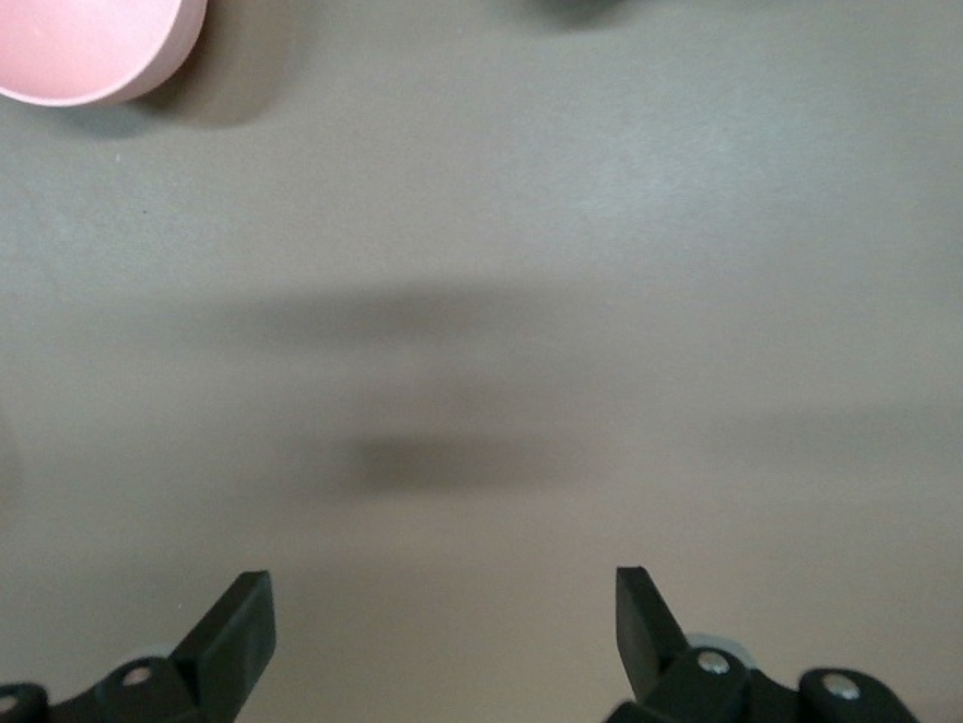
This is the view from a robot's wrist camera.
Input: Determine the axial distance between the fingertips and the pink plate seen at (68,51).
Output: About 15.8 cm
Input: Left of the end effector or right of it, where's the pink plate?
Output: Left
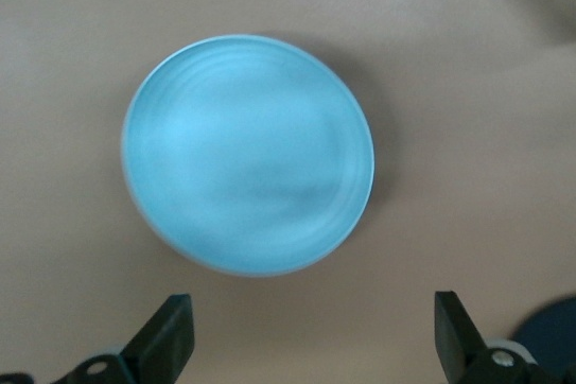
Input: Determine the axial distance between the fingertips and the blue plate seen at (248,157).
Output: About 18.0 cm
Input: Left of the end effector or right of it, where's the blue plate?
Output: Left
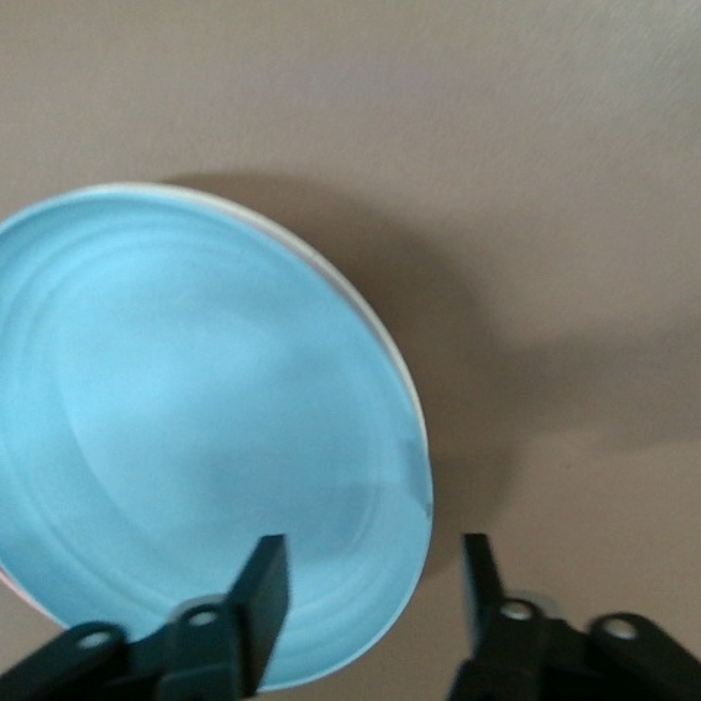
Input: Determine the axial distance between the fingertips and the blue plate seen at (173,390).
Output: About 5.3 cm
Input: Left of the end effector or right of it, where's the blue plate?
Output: Left
